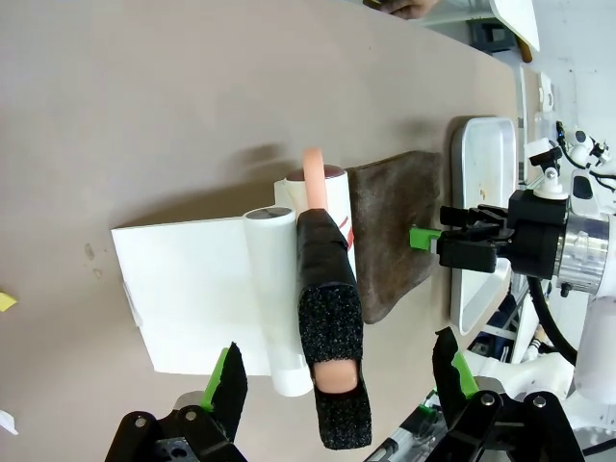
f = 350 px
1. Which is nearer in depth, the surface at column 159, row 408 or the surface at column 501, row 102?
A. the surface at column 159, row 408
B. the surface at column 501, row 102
A
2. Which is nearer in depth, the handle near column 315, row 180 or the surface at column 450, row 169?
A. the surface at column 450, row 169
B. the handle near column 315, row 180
B
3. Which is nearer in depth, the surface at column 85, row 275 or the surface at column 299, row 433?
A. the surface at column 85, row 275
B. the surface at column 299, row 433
A
